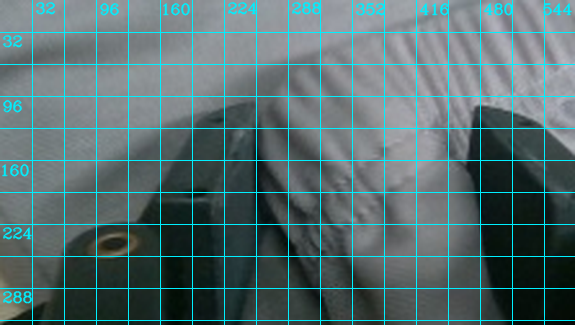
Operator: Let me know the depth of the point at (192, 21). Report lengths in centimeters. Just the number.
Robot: 10.7
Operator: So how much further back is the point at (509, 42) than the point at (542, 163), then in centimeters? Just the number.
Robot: 4.7
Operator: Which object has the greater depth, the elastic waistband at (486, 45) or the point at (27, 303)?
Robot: elastic waistband at (486, 45)
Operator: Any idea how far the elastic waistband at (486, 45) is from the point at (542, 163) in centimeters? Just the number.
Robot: 5.3
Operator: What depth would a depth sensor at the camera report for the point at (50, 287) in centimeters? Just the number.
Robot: 8.7
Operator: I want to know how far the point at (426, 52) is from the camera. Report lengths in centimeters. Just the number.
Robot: 11.6
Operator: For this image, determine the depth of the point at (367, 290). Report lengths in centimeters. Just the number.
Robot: 8.8
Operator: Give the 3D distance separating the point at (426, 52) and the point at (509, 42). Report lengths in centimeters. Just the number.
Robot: 2.3
